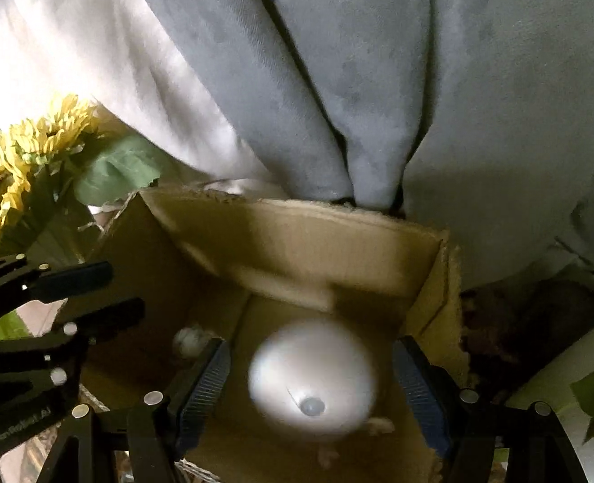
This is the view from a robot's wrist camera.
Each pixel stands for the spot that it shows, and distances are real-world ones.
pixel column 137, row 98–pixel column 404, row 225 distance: 246 millimetres.
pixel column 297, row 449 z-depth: 186 millimetres.
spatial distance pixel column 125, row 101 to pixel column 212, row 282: 210 millimetres.
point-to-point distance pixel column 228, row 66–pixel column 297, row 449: 280 millimetres.
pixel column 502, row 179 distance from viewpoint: 98 millimetres.
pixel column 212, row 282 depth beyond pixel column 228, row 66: 161 millimetres.
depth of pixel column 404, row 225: 141 millimetres.
